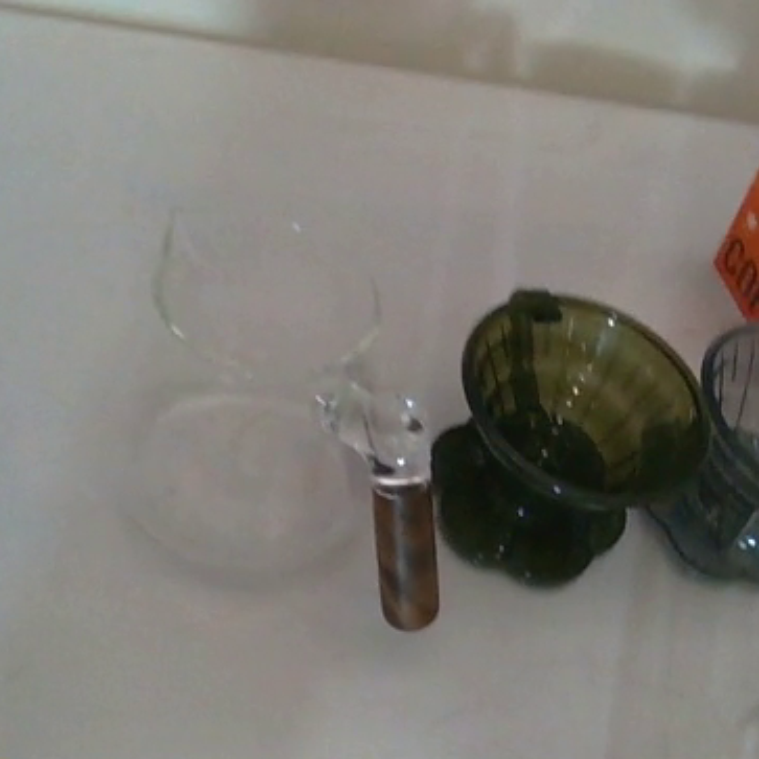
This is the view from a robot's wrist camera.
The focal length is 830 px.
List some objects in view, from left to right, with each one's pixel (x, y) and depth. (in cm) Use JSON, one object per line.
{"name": "clear glass cup", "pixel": [237, 473], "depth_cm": 36.1}
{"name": "green glass cup", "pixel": [582, 417], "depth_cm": 38.0}

